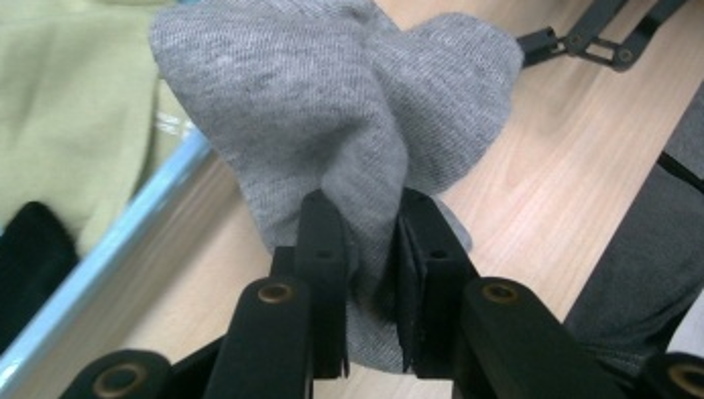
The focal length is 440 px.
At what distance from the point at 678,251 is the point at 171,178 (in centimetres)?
40.0

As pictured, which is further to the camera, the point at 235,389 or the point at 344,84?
the point at 344,84

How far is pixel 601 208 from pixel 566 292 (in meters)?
0.054

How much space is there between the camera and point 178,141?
0.588 feet

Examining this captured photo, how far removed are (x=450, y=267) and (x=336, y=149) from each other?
35 millimetres

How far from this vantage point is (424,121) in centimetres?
9.8

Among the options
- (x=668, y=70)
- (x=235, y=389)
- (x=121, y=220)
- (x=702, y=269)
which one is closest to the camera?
(x=235, y=389)

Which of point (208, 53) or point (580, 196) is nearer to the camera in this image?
point (208, 53)

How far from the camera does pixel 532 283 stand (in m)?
0.254

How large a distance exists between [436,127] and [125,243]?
3.69 inches

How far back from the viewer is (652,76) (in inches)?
11.14

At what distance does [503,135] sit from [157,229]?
0.191m

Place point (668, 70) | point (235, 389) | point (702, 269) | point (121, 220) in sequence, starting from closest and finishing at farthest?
point (235, 389), point (121, 220), point (668, 70), point (702, 269)

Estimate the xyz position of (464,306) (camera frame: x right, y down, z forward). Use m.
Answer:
(0.018, 0.017, 0.073)

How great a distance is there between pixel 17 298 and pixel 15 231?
29 millimetres

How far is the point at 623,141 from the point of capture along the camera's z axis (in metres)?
0.275

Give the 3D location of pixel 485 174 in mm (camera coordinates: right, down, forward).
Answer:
(73, -14, 250)

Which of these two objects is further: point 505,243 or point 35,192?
point 505,243

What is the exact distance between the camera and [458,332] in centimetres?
7.9

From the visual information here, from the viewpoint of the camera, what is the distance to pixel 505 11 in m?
0.259

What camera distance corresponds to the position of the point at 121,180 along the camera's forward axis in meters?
0.174

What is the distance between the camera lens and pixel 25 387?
186mm

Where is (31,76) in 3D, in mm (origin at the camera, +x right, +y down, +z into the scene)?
(-137, -53, 178)
